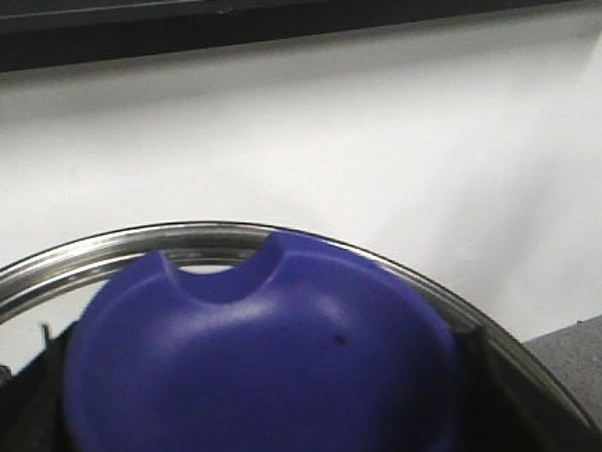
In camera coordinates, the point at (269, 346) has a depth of 10.1cm.
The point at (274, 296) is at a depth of 10.3cm.
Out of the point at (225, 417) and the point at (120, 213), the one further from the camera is the point at (120, 213).
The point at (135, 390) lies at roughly 9.4cm from the camera.
